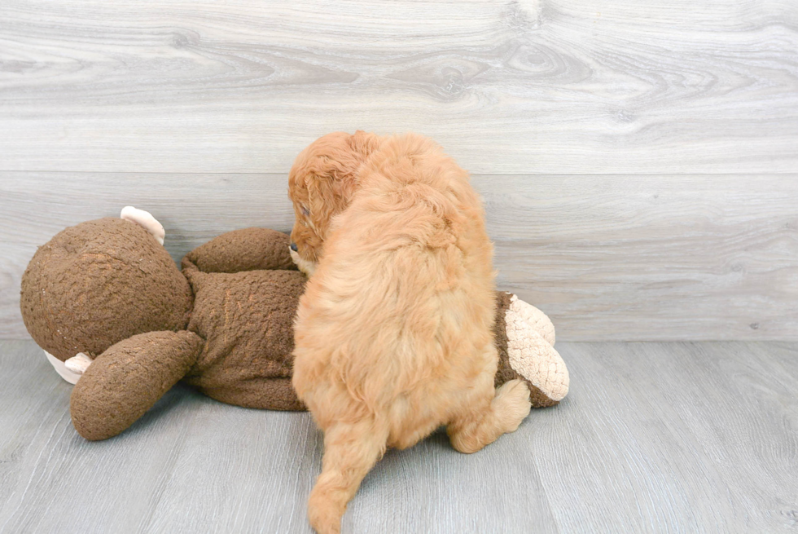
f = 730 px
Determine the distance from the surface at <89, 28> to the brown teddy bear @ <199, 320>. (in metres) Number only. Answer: 0.269
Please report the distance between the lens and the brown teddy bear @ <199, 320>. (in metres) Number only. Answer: 0.607
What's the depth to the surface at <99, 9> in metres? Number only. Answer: 0.622
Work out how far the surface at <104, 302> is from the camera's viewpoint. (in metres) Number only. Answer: 0.576
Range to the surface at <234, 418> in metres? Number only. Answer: 0.603
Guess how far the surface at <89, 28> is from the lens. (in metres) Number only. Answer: 0.626
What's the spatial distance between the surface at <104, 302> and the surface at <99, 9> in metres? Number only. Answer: 0.253
